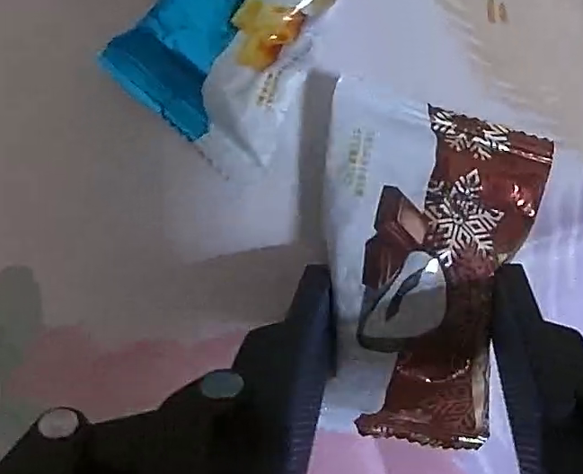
Question: So how far away from us is pixel (410, 38) in this picture?
Answer: I'd estimate 13 cm.

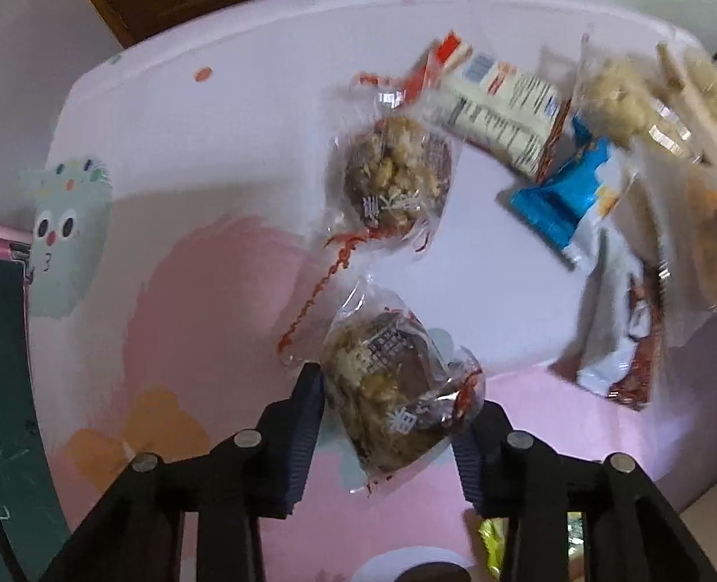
Question: So how far away from us is pixel (250, 302) in this picture?
Answer: I'd estimate 15 cm.

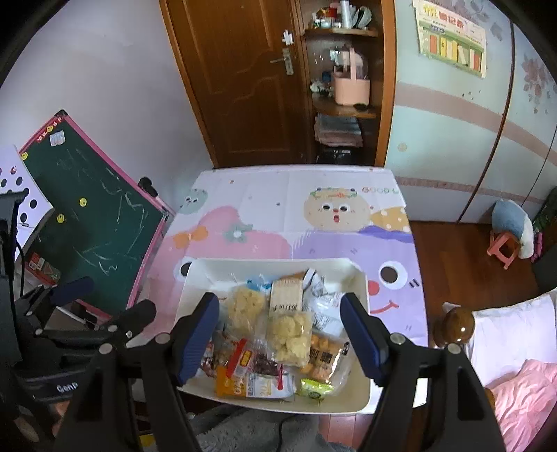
Question: So how far away from us is pixel (268, 151) in this picture?
Answer: I'd estimate 161 cm.

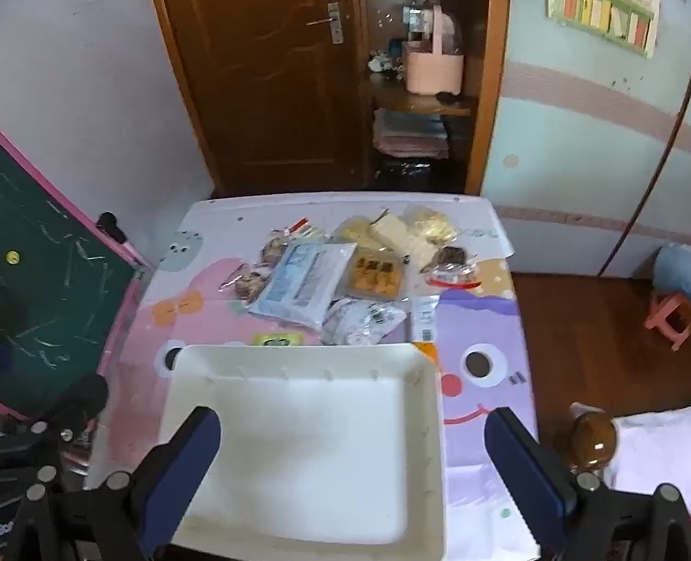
Question: So how far away from us is pixel (588, 496) in this picture?
Answer: I'd estimate 5 cm.

